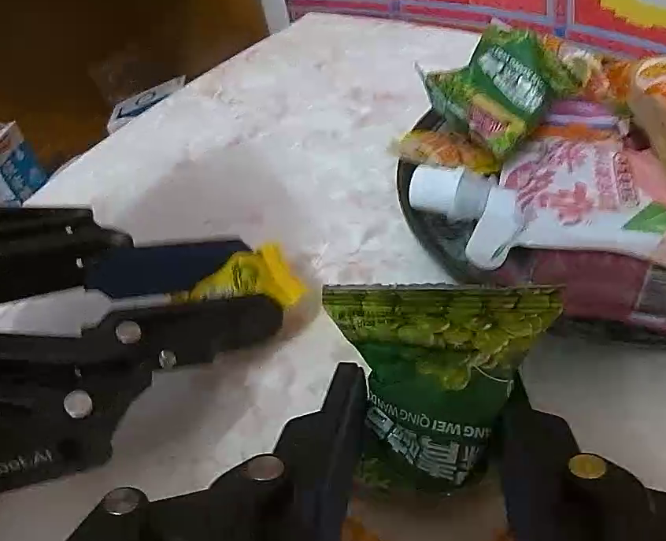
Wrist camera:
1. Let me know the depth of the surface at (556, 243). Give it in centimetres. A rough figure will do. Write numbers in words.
eleven centimetres
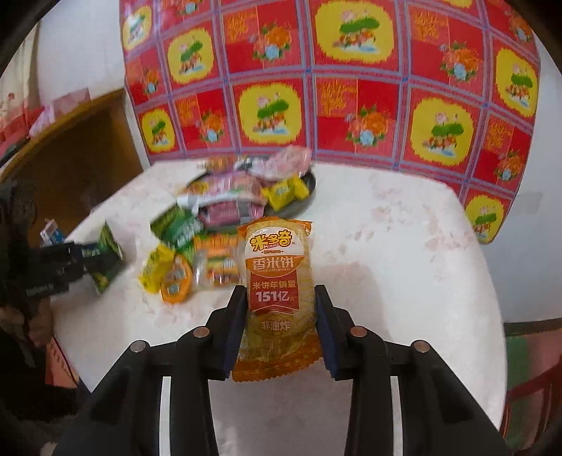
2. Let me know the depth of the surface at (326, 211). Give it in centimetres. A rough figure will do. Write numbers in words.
twenty-four centimetres
